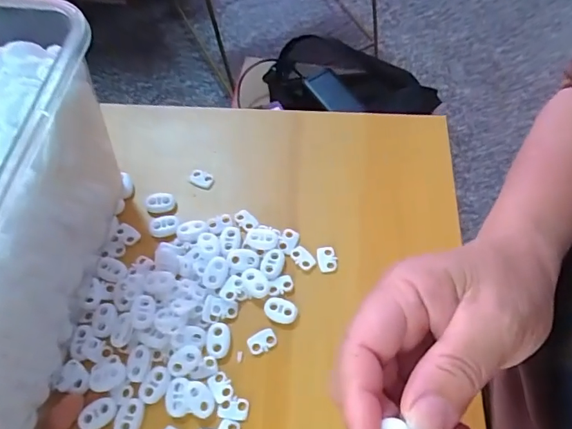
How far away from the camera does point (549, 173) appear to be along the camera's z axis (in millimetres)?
272

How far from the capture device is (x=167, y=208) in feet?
1.137

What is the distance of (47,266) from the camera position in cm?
25.1

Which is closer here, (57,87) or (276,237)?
(57,87)

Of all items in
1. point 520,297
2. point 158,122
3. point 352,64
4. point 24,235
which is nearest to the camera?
point 520,297

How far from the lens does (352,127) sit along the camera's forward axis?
1.324ft

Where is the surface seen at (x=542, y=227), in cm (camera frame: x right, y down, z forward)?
(13.0, 0.7, 22.8)

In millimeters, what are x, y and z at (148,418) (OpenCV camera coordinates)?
(-82, 122, 278)

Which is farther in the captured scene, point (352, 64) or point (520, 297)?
point (352, 64)

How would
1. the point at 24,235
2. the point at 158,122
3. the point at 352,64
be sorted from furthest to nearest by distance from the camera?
the point at 352,64
the point at 158,122
the point at 24,235

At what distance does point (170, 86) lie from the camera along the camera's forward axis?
3.783 feet

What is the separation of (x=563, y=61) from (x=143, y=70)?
3.538 feet

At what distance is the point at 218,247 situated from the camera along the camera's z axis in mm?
322

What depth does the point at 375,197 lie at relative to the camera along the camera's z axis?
18.93 inches

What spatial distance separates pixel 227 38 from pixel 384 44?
0.414m

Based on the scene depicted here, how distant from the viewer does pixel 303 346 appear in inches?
11.79

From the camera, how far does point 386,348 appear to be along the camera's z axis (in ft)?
0.575

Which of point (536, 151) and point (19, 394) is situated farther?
point (536, 151)

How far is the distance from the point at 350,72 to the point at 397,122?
16.30 inches

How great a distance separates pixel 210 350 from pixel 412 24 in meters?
1.142

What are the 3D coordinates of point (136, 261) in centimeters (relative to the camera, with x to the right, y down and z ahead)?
(-10.6, 3.3, 32.9)

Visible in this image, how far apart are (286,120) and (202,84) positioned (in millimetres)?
820

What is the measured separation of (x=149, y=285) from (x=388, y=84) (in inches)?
22.40
